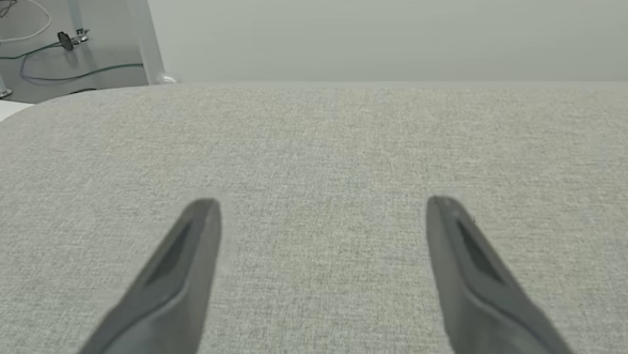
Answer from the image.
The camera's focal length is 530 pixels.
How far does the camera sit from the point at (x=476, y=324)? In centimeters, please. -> 8.0cm or so.
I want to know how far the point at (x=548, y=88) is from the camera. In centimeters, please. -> 37.6cm from the camera.
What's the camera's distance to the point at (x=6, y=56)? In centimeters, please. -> Depth: 146.2cm.
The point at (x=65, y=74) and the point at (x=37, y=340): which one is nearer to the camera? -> The point at (x=37, y=340) is closer to the camera.
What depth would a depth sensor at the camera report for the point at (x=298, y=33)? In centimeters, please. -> 62.7cm or so.
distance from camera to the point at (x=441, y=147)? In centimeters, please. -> 30.4cm, roughly.
